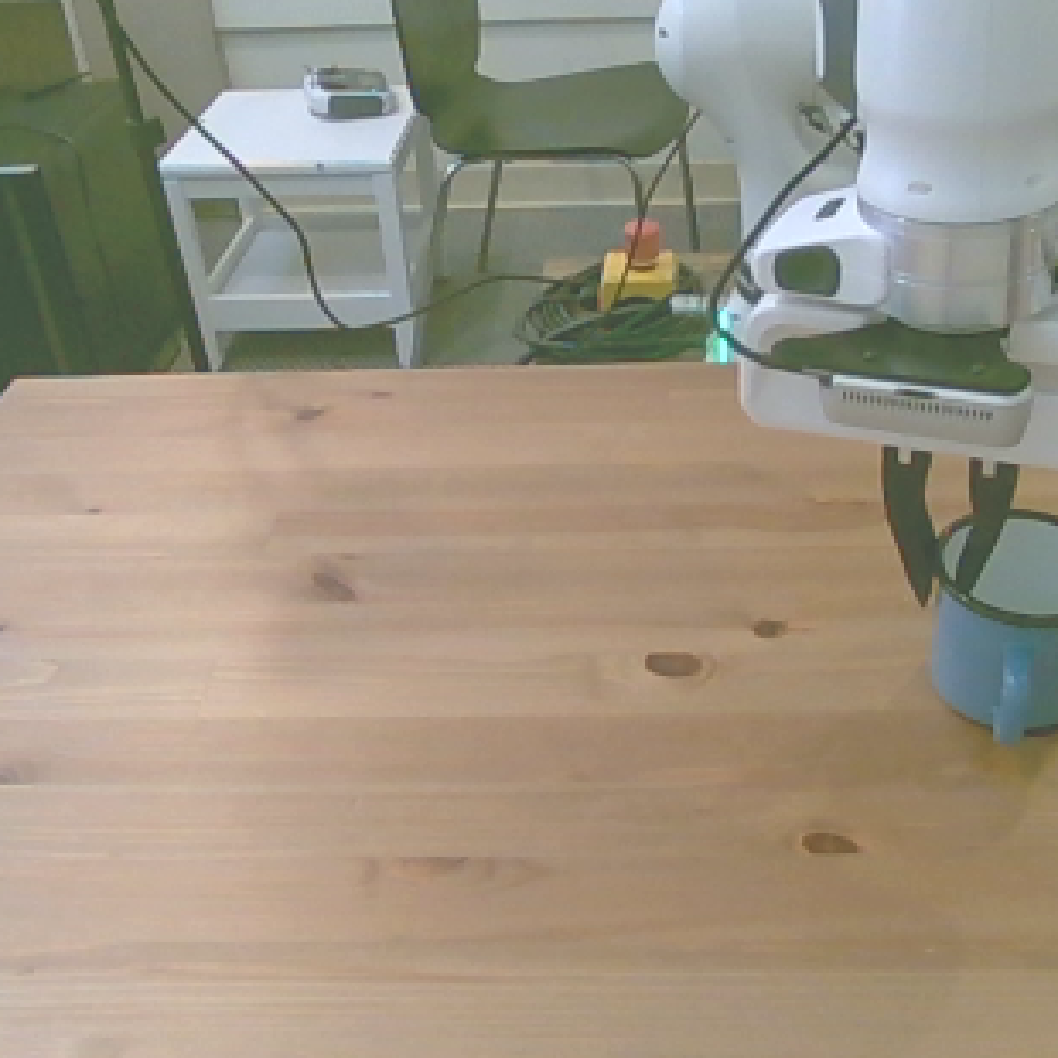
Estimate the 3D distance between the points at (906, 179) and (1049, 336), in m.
0.10
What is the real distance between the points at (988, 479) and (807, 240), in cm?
14.3
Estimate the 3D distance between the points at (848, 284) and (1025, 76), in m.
0.11
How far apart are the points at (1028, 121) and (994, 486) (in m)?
0.18
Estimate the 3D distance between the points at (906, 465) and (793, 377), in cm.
6.9
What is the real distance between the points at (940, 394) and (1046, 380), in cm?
4.6
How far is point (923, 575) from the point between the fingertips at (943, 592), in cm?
1.7
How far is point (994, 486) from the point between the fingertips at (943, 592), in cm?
8.0
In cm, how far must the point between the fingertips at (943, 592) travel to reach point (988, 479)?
8.3
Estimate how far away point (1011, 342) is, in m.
0.57
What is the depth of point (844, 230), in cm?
57.3
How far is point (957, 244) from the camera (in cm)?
53.1
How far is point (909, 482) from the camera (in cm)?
63.9
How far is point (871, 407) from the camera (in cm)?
61.7
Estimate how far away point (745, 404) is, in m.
0.65
